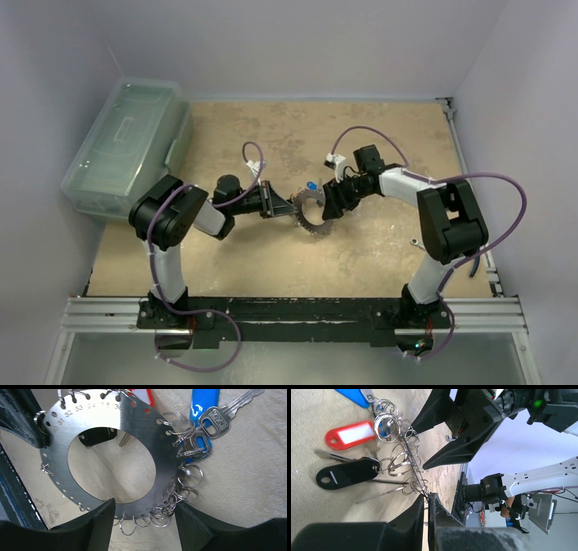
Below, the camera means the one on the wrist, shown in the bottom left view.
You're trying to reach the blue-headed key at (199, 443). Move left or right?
Right
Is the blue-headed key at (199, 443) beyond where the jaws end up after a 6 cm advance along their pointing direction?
No
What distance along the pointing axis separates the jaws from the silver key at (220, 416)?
Approximately 1.4 in
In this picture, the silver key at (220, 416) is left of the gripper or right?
Right
